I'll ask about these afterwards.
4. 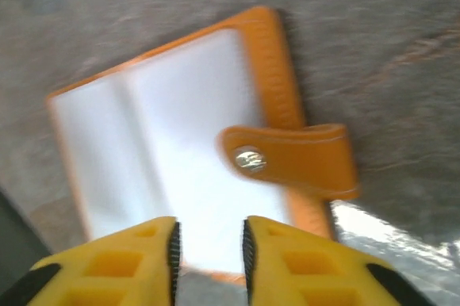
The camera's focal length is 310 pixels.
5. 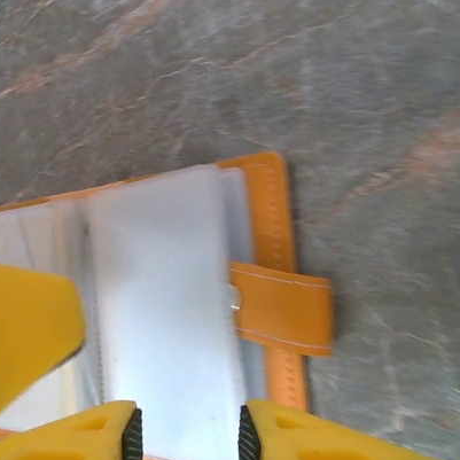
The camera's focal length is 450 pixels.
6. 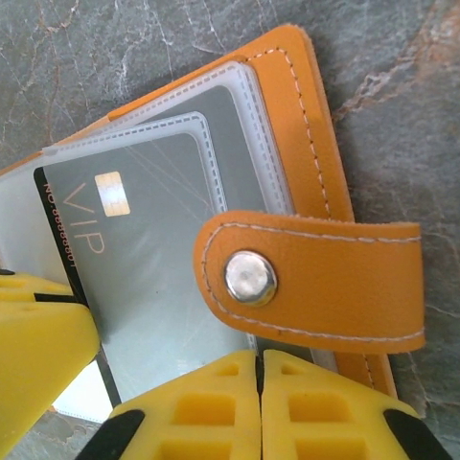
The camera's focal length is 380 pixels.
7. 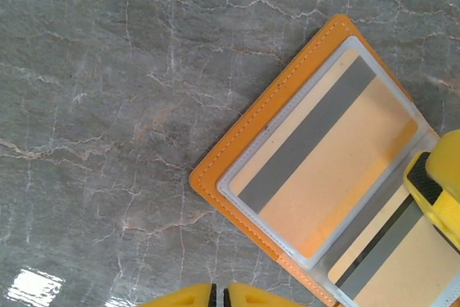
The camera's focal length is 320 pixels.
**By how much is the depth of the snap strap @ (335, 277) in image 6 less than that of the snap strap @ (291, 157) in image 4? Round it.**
3 centimetres

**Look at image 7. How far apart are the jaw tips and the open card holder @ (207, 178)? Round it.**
Approximately 6 centimetres

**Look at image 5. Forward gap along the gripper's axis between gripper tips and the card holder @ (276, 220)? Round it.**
Approximately 6 centimetres

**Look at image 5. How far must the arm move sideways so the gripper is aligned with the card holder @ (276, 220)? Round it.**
Right 3 centimetres

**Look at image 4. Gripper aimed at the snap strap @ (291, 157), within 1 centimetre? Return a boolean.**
False

